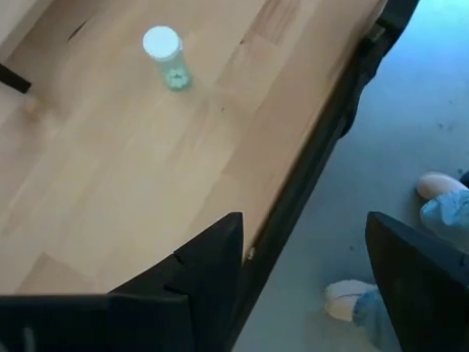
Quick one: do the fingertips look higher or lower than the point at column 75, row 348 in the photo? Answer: The fingertips are higher in the photo.
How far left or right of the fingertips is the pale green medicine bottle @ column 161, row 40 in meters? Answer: It comes to 0.09 m left.
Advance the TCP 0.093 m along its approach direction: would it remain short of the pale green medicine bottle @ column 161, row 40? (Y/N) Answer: Y
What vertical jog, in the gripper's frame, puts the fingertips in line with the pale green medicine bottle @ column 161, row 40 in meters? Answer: Roughly 0.06 m up.
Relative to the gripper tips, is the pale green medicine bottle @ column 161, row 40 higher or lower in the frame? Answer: The pale green medicine bottle @ column 161, row 40 is higher in the frame.
